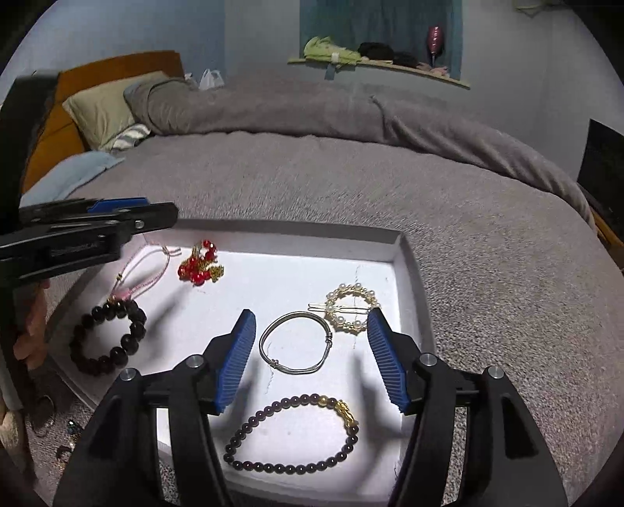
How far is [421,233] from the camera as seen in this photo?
0.825 ft

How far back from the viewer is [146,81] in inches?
28.70

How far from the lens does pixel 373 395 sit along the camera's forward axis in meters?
0.12

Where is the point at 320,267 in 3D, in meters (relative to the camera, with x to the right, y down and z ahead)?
(0.010, 0.010, 0.208)

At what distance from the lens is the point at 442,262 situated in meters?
0.21

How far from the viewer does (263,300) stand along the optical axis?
7.21 inches

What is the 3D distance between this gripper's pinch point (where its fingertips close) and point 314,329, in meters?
0.04

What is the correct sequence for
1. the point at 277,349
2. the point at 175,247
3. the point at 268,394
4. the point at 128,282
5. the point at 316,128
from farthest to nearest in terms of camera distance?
the point at 316,128
the point at 175,247
the point at 128,282
the point at 277,349
the point at 268,394

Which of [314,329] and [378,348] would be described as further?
[314,329]

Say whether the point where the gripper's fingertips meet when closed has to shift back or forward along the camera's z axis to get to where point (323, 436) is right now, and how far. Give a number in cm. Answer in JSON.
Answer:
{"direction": "back", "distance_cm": 2.4}

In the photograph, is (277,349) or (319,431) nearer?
(319,431)

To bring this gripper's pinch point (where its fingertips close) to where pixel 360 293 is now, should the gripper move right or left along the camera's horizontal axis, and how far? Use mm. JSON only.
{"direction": "right", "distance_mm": 39}

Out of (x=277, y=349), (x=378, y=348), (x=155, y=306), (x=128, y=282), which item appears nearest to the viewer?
(x=378, y=348)

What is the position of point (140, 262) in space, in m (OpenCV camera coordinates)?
(-0.191, 0.007, 0.223)

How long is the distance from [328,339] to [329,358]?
13 millimetres

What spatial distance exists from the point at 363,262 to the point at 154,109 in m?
1.08

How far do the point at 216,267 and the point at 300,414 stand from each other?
14.8cm

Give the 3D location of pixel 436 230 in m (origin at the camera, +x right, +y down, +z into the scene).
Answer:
(0.151, -0.030, 0.255)

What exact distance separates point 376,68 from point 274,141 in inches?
70.06

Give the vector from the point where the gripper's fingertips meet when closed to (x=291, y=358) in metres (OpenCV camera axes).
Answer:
(-0.012, 0.030, 0.016)

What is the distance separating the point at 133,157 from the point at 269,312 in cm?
77.9

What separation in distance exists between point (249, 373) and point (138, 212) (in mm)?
124

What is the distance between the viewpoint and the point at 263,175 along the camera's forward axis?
384 mm

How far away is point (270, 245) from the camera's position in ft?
0.72

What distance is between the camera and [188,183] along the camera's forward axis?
0.38 meters

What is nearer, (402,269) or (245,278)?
(402,269)

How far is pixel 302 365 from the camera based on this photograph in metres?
0.14
